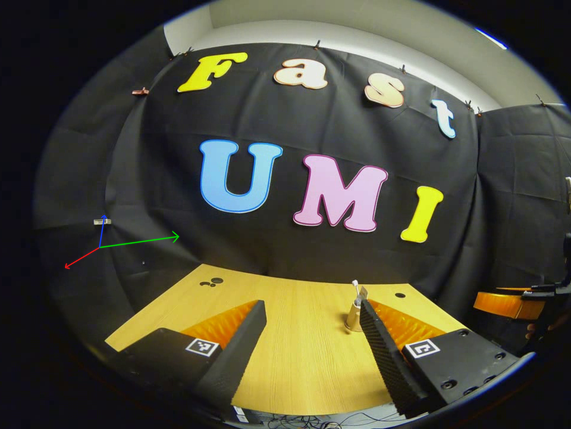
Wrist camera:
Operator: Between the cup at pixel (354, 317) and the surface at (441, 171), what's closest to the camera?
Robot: The cup at pixel (354, 317) is the nearer one.
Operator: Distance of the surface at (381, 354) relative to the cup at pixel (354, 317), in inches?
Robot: Estimated: 20 in.
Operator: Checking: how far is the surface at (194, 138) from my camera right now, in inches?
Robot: It's 27 in away.
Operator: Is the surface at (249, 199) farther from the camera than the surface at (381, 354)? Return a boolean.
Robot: true
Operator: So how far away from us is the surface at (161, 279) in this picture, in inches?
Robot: I'd estimate 28 in.
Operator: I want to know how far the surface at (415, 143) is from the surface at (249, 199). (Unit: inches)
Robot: 30 in or so.
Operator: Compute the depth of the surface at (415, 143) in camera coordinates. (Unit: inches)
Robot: About 26 in.
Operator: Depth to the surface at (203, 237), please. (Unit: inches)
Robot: It's about 31 in away.
